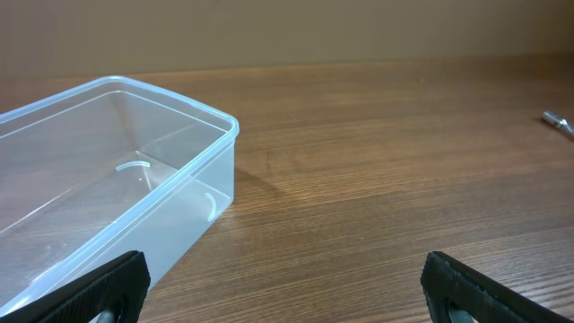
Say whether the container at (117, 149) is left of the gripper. Yes.
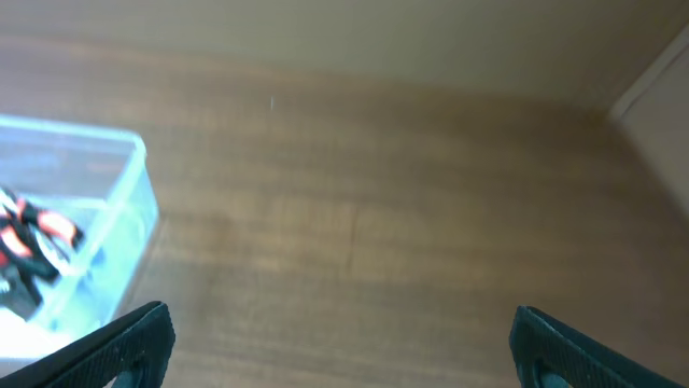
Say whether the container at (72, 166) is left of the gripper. Yes.
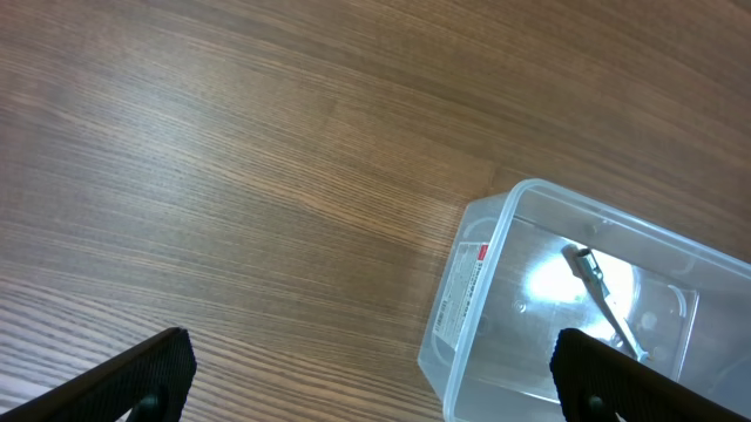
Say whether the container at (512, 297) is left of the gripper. No.
